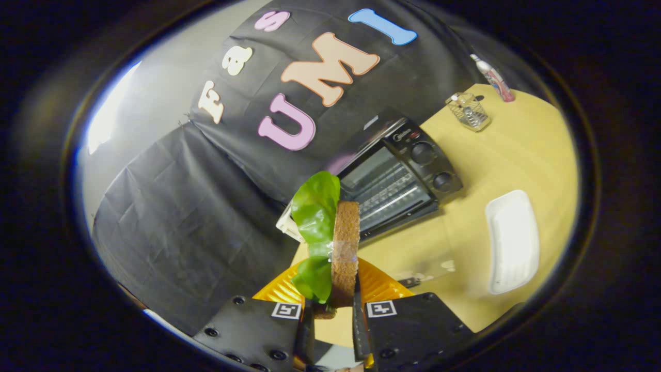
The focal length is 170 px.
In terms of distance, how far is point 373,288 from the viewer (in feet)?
0.28

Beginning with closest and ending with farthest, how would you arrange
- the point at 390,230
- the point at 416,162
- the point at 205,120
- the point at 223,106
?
the point at 416,162 → the point at 390,230 → the point at 223,106 → the point at 205,120

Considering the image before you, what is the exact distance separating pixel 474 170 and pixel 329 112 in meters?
0.62

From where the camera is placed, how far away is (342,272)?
8.6 centimetres

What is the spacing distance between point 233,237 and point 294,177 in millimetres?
564

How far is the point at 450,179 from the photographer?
0.25 metres

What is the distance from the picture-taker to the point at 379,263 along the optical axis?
339 mm

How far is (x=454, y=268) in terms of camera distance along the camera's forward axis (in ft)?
0.63

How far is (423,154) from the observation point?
0.767 feet

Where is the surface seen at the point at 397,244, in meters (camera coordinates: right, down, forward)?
(0.142, 0.132, 0.342)

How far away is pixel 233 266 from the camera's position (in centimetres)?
79.1

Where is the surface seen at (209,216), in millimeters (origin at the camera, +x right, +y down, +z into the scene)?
(-758, 163, 815)

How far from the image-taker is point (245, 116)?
75.5 centimetres

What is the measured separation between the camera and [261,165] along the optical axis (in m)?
0.96

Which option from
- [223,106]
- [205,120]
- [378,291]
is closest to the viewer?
[378,291]

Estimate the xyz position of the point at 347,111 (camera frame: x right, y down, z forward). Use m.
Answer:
(0.058, -0.401, 0.648)

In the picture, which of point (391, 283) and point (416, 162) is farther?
point (416, 162)

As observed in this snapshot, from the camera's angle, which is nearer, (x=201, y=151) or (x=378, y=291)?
(x=378, y=291)

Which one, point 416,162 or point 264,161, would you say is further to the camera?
point 264,161

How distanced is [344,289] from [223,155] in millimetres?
1199

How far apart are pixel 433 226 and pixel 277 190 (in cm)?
96.6

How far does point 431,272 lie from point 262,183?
3.549ft

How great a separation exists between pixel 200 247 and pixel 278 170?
29.32 inches
